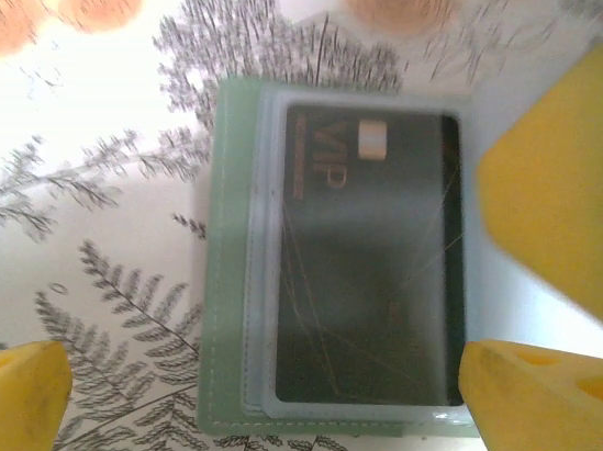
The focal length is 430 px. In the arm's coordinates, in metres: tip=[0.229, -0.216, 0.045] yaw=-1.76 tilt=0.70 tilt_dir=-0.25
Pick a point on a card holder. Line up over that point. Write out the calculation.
Card holder: pixel (231, 268)
Spot straight below the gripper: (276, 347)
Gap right in the image ≈ -0.012 m
Gap up in the image ≈ 0.022 m
Image right, in the arm's axes = (cos(yaw), sin(yaw)) = (cos(-1.76), sin(-1.76)) = (-0.188, -0.982)
Image up, in the arm's axes = (-sin(yaw), cos(yaw)) = (0.982, -0.188)
Move = gap right · image right + gap up · image up = -0.012 · (-0.188, -0.982) + 0.022 · (0.982, -0.188) = (0.024, 0.008) m
New position = tip + move = (0.229, -0.216) + (0.024, 0.008) = (0.253, -0.208) m
Distance to move = √(0.024² + 0.008²) = 0.025 m
Already lined up (within 0.02 m)? 0.025 ≥ 0.02, so no
